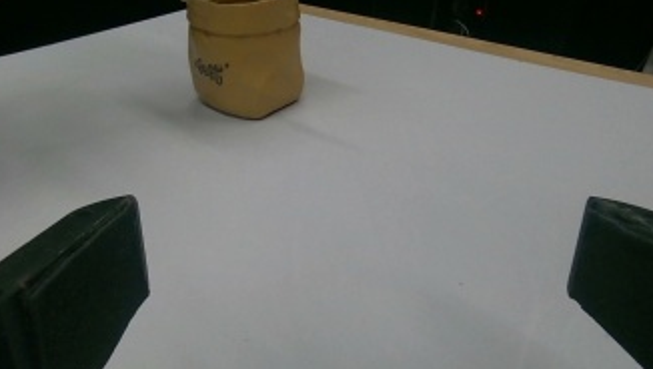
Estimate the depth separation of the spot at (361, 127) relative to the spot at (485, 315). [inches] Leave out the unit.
5.0
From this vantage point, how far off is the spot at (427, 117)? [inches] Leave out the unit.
12.0
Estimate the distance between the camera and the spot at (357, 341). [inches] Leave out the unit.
6.2
